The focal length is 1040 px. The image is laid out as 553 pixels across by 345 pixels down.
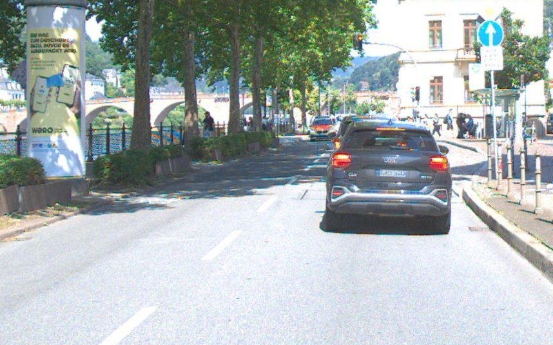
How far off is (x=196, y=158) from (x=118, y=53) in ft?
43.5

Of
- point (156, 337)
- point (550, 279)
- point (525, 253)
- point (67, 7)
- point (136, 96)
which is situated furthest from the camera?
point (136, 96)

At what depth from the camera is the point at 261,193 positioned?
2174cm

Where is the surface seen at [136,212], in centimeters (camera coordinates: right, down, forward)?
(-249, 68, 1920)

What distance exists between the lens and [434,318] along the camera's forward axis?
8.35m

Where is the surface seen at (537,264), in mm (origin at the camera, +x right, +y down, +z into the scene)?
(2872, 971, 11309)

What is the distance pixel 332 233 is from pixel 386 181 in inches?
44.0

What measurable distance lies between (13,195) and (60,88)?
5356 mm

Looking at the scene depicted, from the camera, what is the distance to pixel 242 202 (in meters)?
19.5

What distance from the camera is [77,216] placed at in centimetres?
1887

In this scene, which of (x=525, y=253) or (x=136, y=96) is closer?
(x=525, y=253)

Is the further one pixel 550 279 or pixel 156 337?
pixel 550 279

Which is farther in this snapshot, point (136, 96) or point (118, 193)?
point (136, 96)

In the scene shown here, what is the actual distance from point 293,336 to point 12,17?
86.3 feet

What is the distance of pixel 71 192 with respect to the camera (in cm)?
2048

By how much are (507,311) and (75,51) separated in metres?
15.4

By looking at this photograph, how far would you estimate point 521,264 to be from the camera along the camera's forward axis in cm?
1155

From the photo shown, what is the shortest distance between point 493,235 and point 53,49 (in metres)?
11.4

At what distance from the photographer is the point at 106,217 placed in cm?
1865

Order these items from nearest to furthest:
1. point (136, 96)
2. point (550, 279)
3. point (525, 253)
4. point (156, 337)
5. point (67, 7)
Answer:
point (156, 337) < point (550, 279) < point (525, 253) < point (67, 7) < point (136, 96)

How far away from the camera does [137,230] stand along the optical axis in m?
15.8

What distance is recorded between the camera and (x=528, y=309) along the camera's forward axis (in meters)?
8.68

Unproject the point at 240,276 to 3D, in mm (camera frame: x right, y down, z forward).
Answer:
(-349, 983, 10470)
